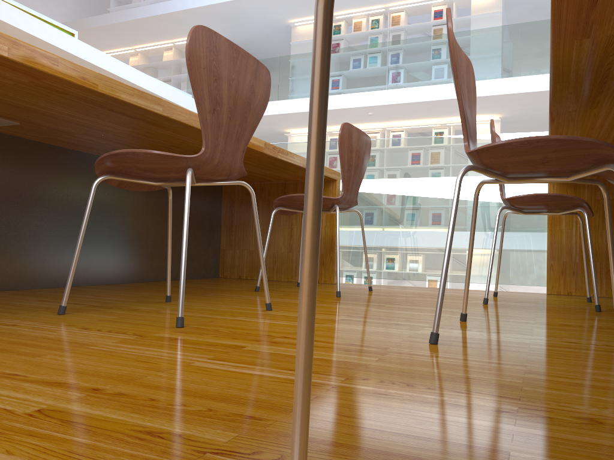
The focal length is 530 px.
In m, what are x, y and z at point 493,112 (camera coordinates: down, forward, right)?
(-1.77, 8.03, 2.82)

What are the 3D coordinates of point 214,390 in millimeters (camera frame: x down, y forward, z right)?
(198, 657, -115)

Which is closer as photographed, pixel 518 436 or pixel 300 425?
pixel 300 425

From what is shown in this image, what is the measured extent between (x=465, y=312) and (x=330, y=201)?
0.88 metres

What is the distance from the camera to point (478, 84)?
7.23 m

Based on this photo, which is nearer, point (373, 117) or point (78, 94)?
point (78, 94)

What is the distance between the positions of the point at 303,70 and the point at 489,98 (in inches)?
114

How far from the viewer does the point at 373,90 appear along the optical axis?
7957 millimetres

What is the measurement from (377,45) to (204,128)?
7260 millimetres

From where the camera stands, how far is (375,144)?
2920 mm

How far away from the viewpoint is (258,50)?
11.2 meters

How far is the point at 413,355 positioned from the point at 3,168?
164 centimetres

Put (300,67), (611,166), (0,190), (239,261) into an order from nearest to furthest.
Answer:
(611,166) < (0,190) < (239,261) < (300,67)

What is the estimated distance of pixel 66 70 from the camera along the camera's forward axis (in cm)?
124

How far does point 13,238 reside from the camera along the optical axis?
1915 mm

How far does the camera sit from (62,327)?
1.10m

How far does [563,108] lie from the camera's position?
1.35 meters

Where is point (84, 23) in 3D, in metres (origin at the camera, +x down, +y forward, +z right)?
(-4.02, 10.34, -4.33)

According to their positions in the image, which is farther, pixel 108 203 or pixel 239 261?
pixel 239 261

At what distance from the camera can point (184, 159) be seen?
49.8 inches

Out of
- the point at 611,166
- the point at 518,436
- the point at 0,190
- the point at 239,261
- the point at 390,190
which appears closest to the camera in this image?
the point at 518,436

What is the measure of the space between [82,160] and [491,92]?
245 inches

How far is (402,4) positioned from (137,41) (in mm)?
5438
